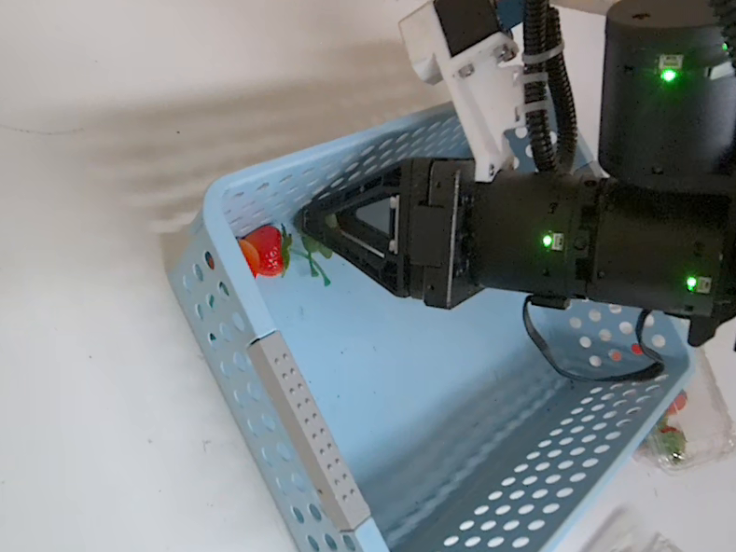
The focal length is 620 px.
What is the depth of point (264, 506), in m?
0.315
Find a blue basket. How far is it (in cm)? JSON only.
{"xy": [435, 455], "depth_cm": 37.8}
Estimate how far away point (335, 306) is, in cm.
37.3
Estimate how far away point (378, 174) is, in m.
0.349
